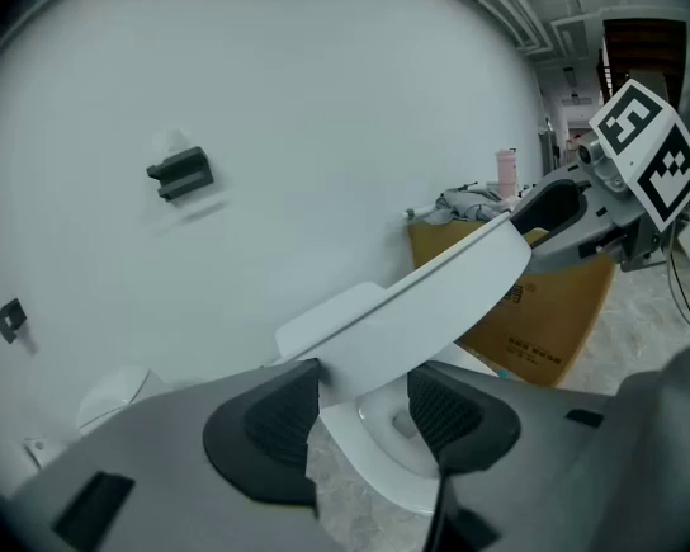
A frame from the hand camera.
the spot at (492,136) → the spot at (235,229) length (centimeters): 181.8
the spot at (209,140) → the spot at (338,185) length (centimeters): 47.7
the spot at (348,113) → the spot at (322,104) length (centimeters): 10.7
